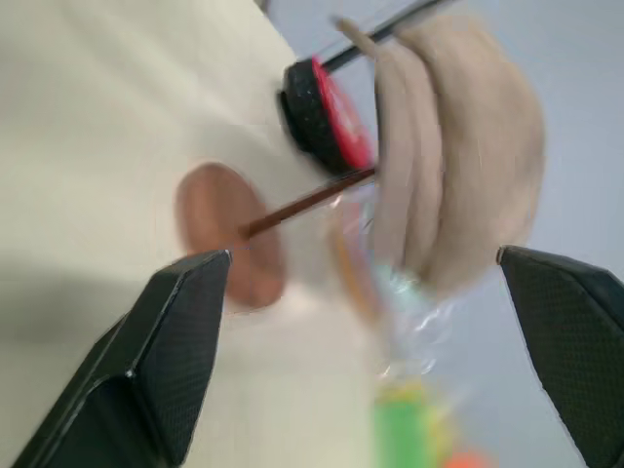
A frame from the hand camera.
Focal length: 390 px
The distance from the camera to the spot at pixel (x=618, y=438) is 6.3 cm.
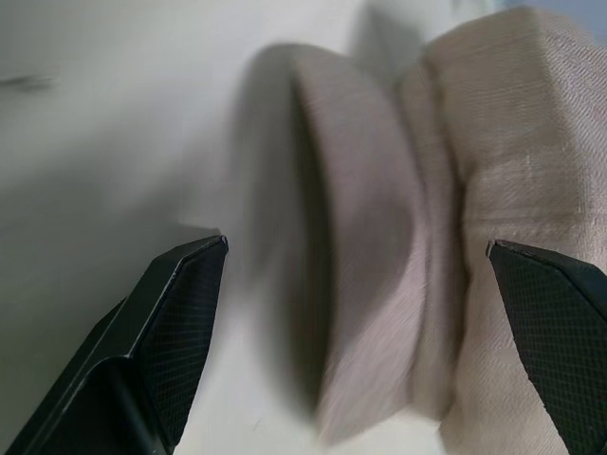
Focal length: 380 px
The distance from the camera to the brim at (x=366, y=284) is 10.7 cm.
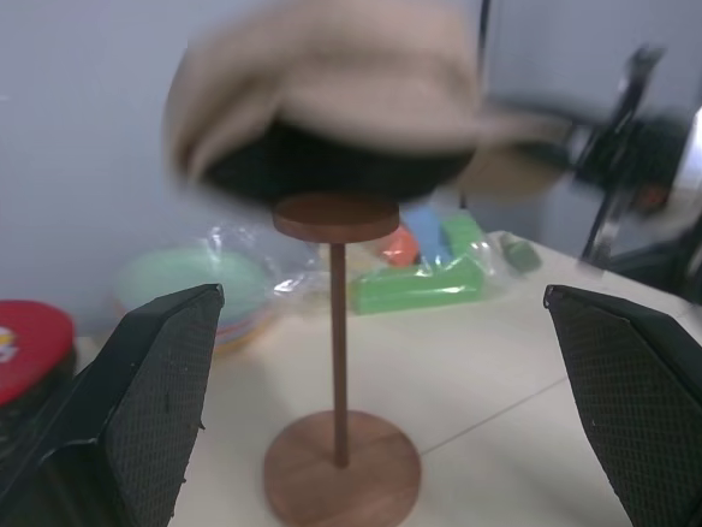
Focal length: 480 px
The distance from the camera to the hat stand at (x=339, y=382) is 38.1 cm.
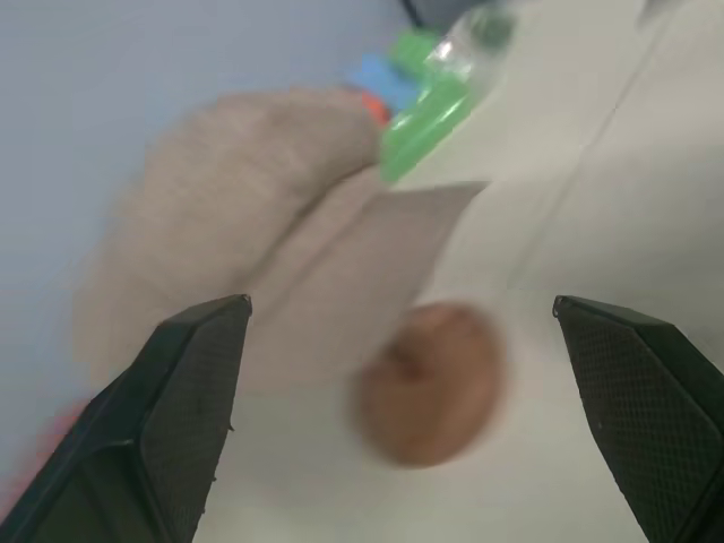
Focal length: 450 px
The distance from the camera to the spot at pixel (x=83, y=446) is 5.6 cm.
